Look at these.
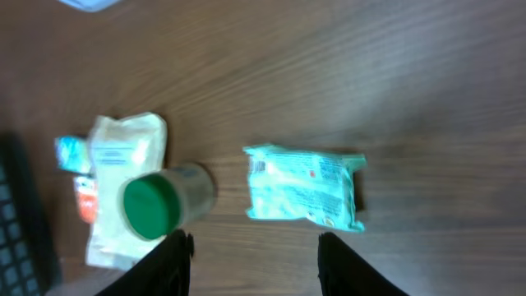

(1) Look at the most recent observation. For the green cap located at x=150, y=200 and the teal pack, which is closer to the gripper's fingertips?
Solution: the teal pack
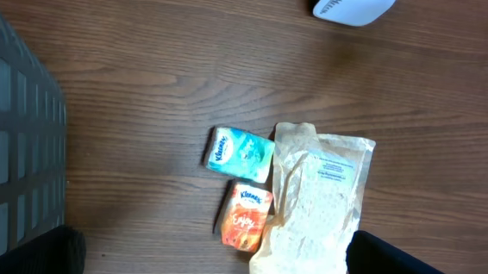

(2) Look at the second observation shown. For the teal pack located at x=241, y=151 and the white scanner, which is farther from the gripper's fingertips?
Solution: the white scanner
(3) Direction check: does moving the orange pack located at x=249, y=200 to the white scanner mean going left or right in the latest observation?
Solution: right
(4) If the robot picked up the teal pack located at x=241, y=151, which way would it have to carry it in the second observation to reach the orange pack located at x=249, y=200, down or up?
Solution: down
